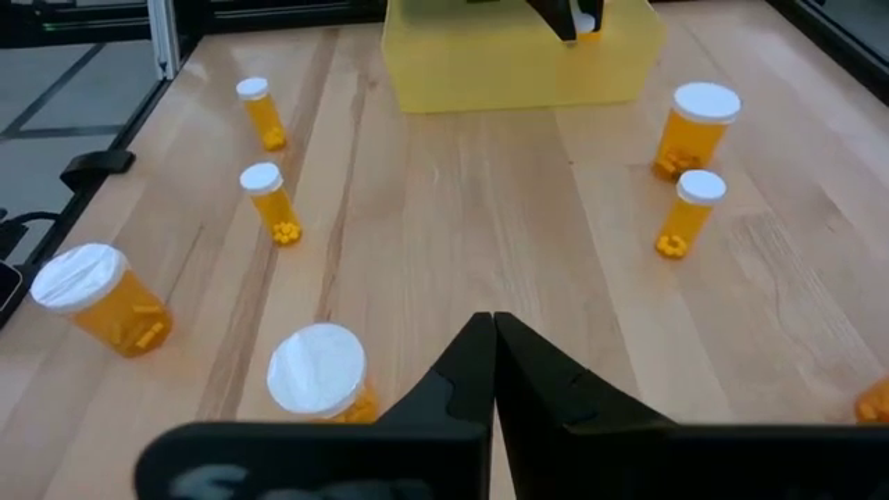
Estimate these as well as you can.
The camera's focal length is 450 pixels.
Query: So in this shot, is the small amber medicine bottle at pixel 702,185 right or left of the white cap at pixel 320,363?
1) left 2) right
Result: 2) right
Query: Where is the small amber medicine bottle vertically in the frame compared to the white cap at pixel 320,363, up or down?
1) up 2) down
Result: 1) up
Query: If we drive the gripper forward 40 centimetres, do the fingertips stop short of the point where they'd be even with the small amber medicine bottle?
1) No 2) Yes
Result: 1) No
